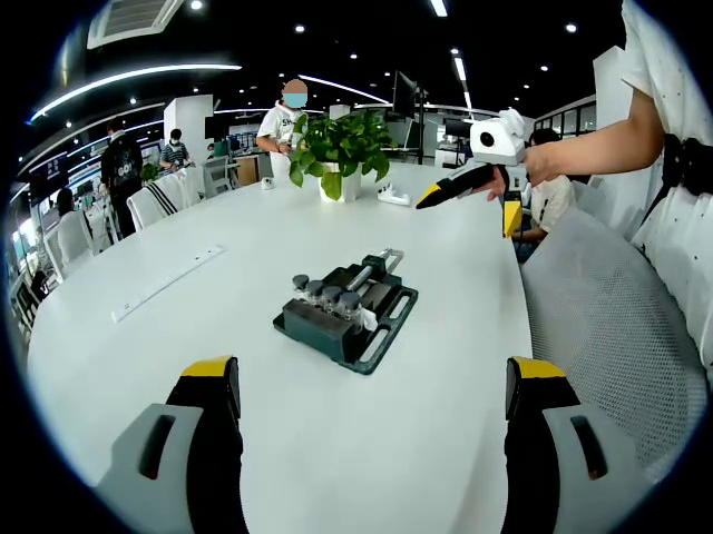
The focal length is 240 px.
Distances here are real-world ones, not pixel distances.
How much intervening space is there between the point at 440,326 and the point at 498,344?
8.7cm

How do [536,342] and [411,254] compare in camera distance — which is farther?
[411,254]

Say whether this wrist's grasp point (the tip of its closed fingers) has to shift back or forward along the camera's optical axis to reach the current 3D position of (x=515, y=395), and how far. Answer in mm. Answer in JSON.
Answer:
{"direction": "back", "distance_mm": 52}

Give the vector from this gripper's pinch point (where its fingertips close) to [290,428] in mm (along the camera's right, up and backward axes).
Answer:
(-66, -99, -48)

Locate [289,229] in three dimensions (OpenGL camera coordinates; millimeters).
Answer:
(-186, 75, -606)

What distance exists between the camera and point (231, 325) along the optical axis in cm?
28.0

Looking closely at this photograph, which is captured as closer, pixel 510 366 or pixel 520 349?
pixel 510 366

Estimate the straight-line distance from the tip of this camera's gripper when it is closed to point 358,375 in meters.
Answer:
0.129

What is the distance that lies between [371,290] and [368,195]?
0.633 metres

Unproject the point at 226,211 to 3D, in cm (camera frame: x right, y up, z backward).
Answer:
(-50.2, 17.4, -77.8)

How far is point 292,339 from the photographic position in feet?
0.880

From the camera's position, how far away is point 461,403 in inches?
7.32

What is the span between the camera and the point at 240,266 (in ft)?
1.403

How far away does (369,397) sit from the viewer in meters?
0.201

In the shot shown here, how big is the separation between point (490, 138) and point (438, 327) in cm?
26.1

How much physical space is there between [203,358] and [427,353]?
27.6 centimetres

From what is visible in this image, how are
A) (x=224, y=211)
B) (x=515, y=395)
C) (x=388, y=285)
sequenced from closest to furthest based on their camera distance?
(x=515, y=395)
(x=388, y=285)
(x=224, y=211)

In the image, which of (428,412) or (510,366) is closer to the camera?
(510,366)

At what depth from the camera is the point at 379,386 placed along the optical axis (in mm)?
213

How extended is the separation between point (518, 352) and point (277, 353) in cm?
30.7

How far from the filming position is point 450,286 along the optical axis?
0.376 metres

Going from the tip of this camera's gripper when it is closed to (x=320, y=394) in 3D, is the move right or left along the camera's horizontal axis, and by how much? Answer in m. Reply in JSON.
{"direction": "left", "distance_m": 0.042}

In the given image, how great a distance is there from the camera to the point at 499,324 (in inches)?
11.28

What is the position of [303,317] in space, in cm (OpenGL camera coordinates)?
(-5.8, -6.4, -23.6)

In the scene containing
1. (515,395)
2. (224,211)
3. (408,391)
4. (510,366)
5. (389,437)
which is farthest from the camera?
(224,211)

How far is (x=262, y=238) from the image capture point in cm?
55.2

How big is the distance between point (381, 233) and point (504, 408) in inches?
18.67
